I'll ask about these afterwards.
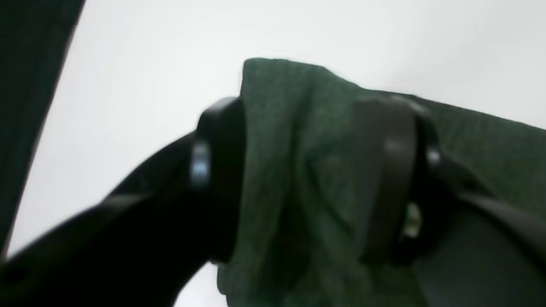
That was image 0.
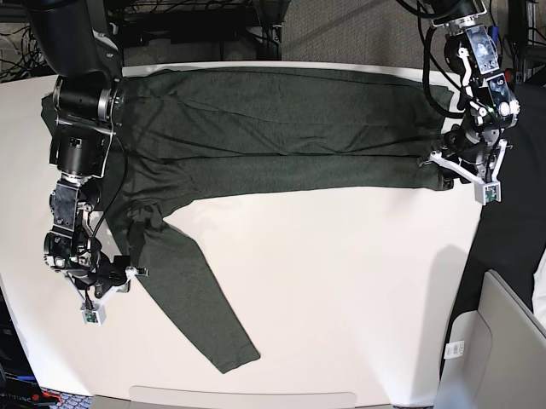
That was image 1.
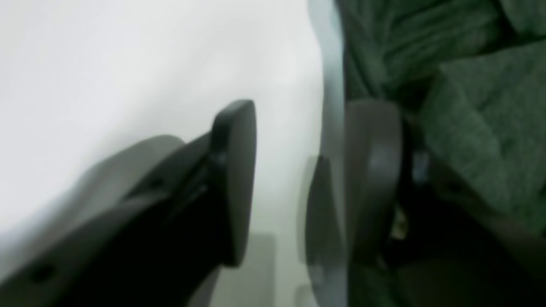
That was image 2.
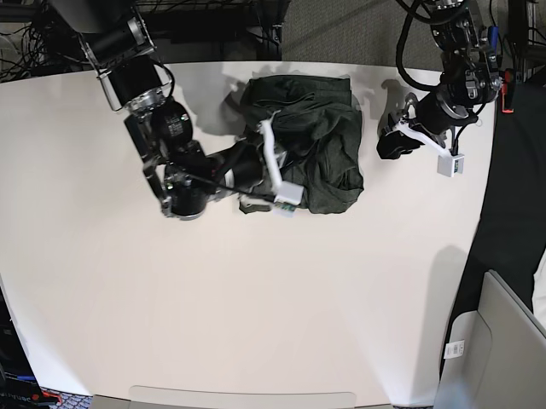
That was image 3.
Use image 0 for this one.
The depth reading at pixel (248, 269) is 167 millimeters.
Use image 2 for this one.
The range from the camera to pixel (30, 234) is 127 millimeters.
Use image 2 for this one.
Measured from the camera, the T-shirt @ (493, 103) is 144 millimeters away.
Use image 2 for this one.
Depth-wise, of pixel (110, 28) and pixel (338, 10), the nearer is pixel (110, 28).
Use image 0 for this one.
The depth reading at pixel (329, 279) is 165 millimeters.
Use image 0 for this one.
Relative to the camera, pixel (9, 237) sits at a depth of 185 millimeters.
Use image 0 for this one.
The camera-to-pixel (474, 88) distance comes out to 171 millimeters.
